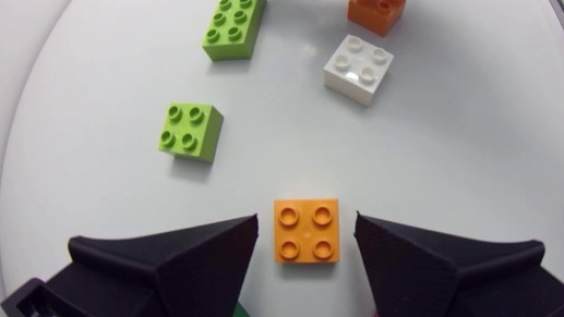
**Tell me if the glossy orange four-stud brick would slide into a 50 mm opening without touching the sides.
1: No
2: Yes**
2

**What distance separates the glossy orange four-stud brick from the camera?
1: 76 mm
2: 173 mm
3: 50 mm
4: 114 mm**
4

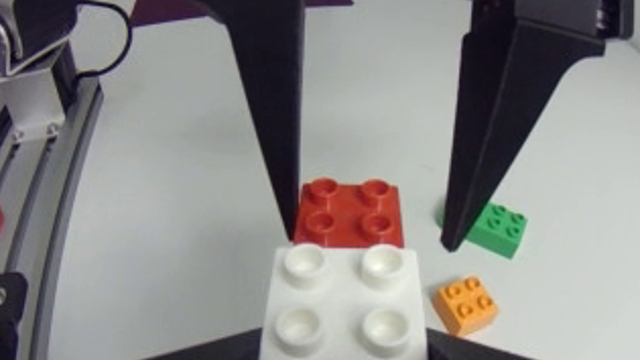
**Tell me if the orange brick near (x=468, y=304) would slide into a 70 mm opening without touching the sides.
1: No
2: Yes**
2

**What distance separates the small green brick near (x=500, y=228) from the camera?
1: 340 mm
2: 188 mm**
1

